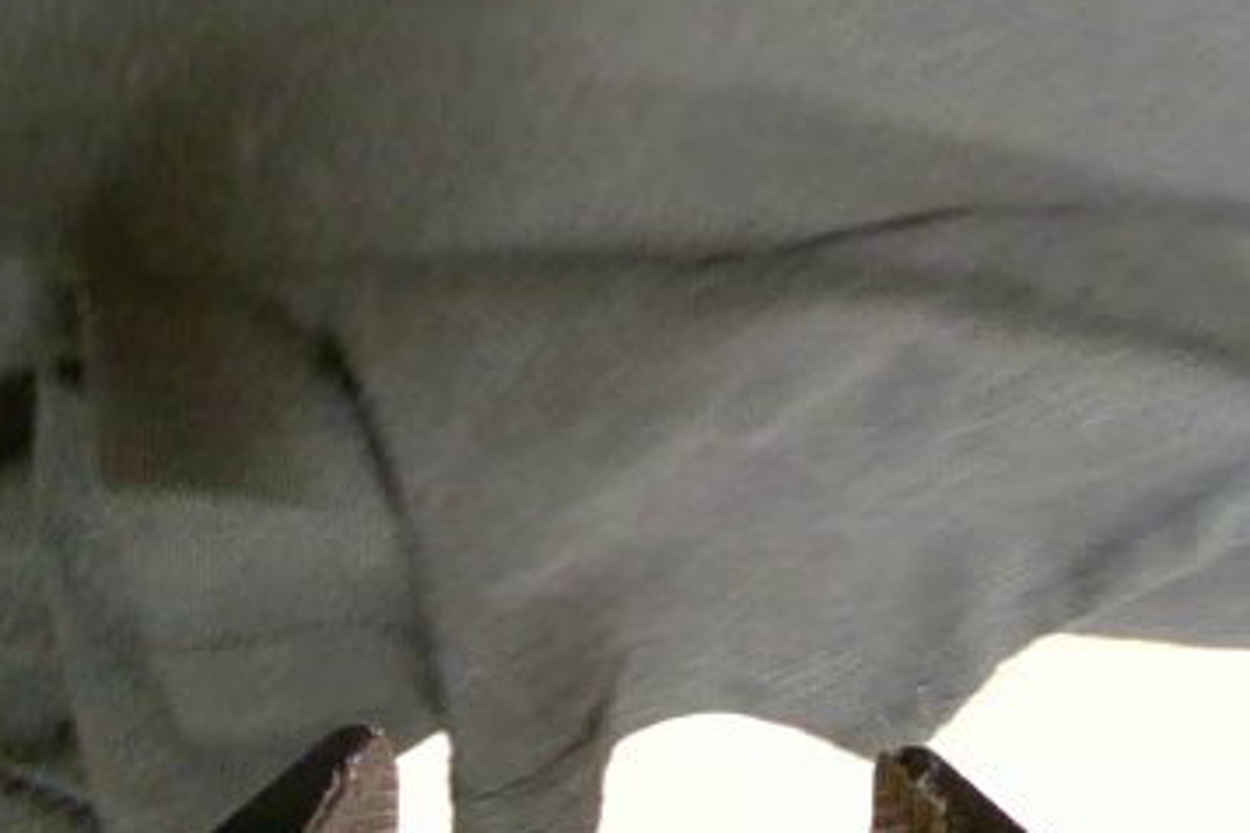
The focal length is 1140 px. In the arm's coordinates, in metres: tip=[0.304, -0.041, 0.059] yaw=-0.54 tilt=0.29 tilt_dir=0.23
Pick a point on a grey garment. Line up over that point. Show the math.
Grey garment: pixel (533, 250)
Going straight down, the gripper lands at: (534, 514)
Error right in the picture ≈ 0.001 m
Error up in the picture ≈ 0.035 m
Picture right, in the arm's axes = (cos(yaw), sin(yaw)) = (cos(-0.54), sin(-0.54)) = (0.858, -0.514)
Picture up, in the arm's axes = (-sin(yaw), cos(yaw)) = (0.514, 0.858)
Move = error right × picture right + error up × picture up = 0.001 × (0.858, -0.514) + 0.035 × (0.514, 0.858) = (0.019, 0.030) m
Goal = tip + move = (0.304, -0.041) + (0.019, 0.030) = (0.323, -0.011) m
Length of the move = √(0.019² + 0.030²) = 0.036 m
Lined up already (within 0.02 m)? 0.036 ≥ 0.02, so no
